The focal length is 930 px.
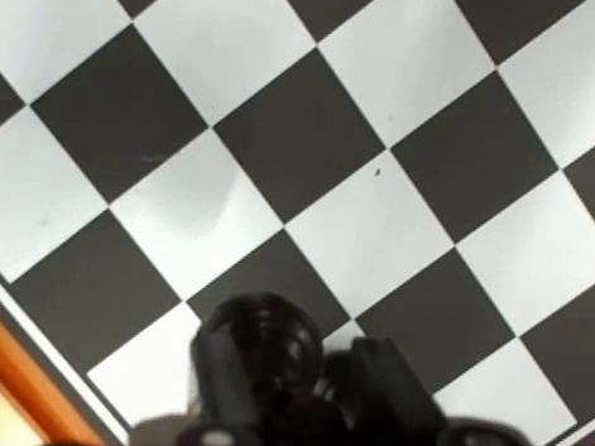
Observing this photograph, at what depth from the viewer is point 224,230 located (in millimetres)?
292

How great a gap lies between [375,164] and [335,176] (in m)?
0.013

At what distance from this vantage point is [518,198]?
31.2 cm

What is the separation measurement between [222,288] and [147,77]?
7.0 centimetres

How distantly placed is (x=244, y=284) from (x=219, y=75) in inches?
2.60

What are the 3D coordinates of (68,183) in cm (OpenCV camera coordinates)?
(-7.0, -1.2, 27.9)

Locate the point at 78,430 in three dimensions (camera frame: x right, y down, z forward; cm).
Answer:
(-7.3, 6.9, 29.9)

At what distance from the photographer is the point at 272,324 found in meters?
0.190

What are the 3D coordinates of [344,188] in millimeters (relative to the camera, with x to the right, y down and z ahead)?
(14, -10, 299)

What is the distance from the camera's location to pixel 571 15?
30.3 cm

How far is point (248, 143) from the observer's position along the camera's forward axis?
11.38 inches

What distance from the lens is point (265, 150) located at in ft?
0.954

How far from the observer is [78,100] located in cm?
27.5

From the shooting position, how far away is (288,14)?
285 millimetres

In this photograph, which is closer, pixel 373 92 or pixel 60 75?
pixel 60 75

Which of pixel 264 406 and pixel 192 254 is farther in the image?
pixel 192 254

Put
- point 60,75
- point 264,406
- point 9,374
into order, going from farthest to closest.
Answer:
point 9,374, point 60,75, point 264,406

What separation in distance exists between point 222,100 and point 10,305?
9.2 centimetres

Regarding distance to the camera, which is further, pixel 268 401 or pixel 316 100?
pixel 316 100

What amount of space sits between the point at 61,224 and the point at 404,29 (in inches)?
4.68

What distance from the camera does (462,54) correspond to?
29.9cm

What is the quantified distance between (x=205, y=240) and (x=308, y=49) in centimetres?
6.5

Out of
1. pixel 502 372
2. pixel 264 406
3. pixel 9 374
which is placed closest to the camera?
pixel 264 406
